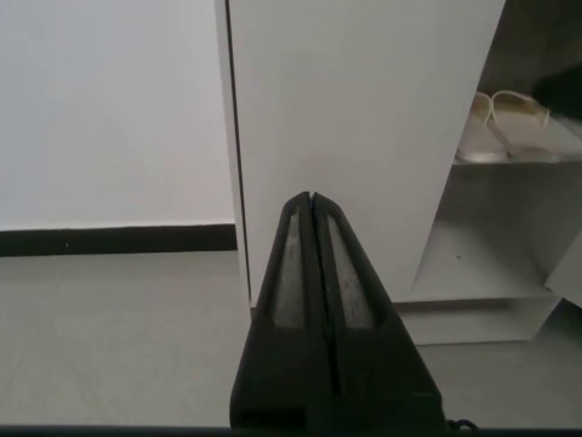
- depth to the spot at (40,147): 74.5cm.
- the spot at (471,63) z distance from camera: 41.3cm.
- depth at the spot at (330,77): 40.6cm.
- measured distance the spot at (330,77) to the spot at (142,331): 61.5cm.
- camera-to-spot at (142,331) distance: 77.2cm.
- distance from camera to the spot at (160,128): 73.7cm.
